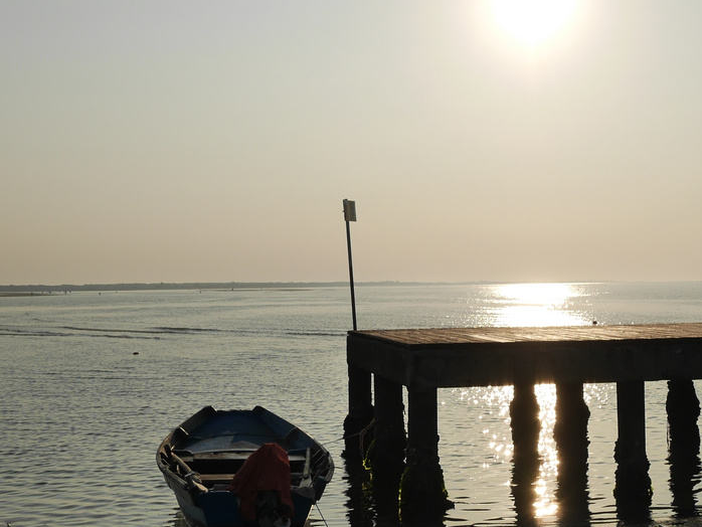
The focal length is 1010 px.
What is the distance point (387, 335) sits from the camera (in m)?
19.1

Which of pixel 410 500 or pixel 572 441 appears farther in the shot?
pixel 572 441

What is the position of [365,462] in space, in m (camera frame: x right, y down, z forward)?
(0.34, 4.19, 21.95)

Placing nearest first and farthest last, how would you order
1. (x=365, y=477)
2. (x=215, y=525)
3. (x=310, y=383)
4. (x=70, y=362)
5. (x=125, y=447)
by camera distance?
(x=215, y=525)
(x=365, y=477)
(x=125, y=447)
(x=310, y=383)
(x=70, y=362)

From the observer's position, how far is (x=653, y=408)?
111 feet

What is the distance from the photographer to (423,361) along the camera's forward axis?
16.5 meters

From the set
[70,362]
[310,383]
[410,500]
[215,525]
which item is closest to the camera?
[215,525]

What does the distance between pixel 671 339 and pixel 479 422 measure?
14.4 meters

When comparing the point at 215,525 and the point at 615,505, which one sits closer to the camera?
the point at 215,525

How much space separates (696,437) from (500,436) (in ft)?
24.0

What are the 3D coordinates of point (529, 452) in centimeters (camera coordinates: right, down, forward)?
(412, 432, 2350)

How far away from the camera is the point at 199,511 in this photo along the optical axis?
14629 mm

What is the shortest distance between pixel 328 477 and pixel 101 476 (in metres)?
8.28

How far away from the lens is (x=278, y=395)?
41.7 meters

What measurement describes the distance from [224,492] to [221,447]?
544 centimetres

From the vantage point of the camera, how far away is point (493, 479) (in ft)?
71.5

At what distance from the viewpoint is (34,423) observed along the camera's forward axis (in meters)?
33.4

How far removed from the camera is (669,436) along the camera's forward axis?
22510mm

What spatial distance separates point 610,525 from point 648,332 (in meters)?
3.62

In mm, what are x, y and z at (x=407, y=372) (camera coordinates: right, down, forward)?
(955, 1794, 16899)

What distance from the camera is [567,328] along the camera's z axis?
20512 millimetres

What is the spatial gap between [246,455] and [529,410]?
7915 millimetres

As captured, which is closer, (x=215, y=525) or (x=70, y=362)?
(x=215, y=525)
